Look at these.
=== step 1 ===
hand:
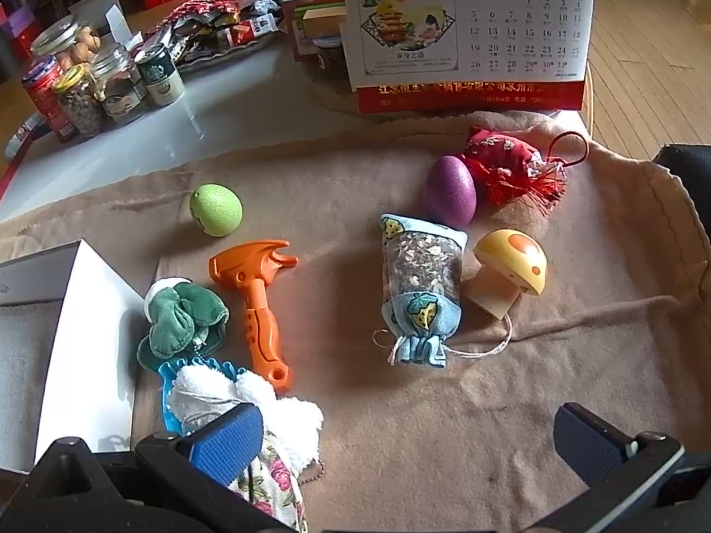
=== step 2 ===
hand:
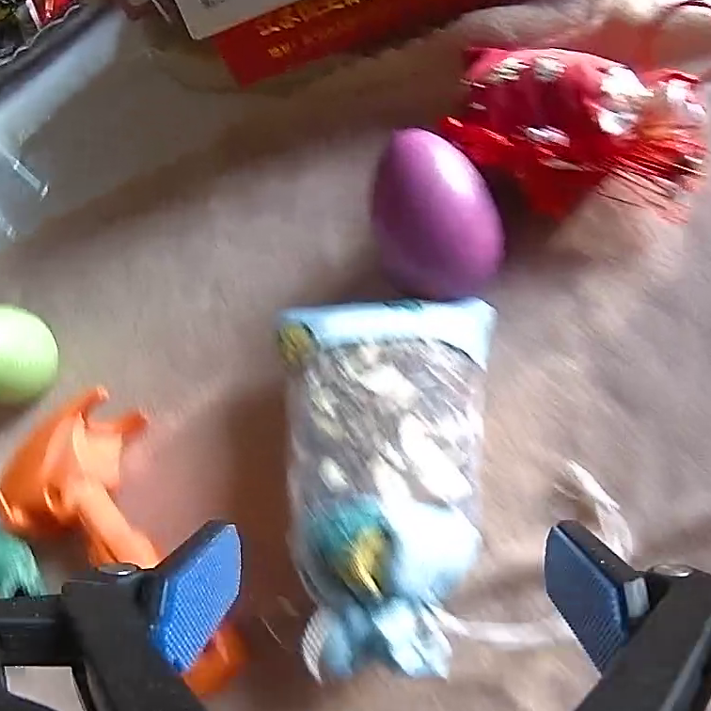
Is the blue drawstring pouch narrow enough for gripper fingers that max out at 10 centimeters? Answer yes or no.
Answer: Yes
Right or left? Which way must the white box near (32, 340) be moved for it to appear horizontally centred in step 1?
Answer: Right
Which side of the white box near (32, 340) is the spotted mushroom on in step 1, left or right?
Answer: Right
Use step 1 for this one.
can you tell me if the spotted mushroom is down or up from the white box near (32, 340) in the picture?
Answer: Up
